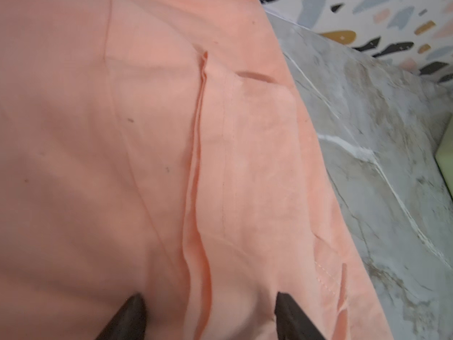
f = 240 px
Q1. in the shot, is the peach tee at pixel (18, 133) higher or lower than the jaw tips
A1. Higher.

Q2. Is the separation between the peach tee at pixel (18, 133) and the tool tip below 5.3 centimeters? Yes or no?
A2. No.

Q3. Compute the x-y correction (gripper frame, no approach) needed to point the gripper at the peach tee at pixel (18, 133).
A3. 6.9 centimeters to the left and 6.0 centimeters up.

